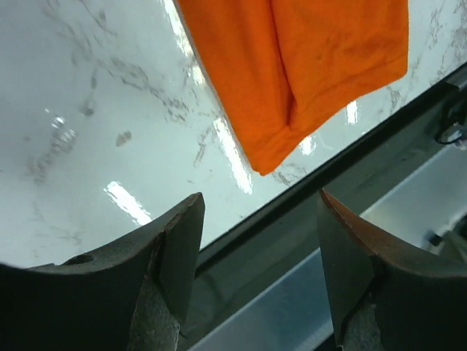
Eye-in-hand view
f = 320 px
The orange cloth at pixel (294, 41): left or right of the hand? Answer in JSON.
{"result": "right"}

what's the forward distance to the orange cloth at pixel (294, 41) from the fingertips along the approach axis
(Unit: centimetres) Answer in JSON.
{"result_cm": 9.7}

